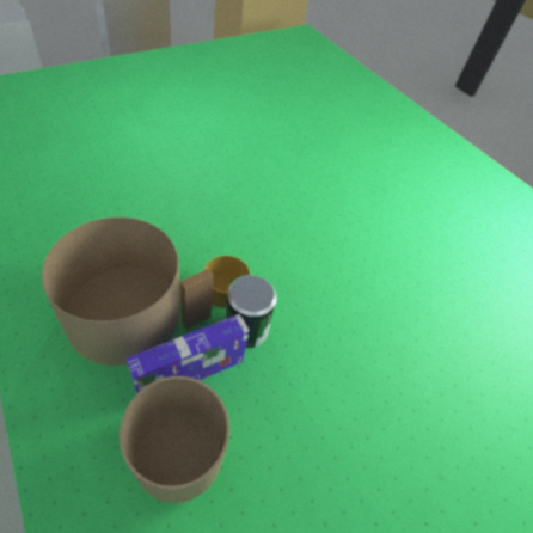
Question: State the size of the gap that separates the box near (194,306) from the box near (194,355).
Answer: approximately 59 mm

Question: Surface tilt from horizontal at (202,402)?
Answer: approximately 88 deg

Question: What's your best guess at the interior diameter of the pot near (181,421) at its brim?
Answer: approximately 126 mm

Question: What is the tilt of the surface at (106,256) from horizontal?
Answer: approximately 89 deg

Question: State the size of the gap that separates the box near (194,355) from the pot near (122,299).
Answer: approximately 37 mm

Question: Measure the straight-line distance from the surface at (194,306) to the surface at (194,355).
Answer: approximately 104 mm

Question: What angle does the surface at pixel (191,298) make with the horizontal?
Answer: approximately 90 deg

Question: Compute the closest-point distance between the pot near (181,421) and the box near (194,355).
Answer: approximately 16 mm

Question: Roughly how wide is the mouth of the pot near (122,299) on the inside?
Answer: approximately 193 mm

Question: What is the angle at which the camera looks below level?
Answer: approximately 51 deg

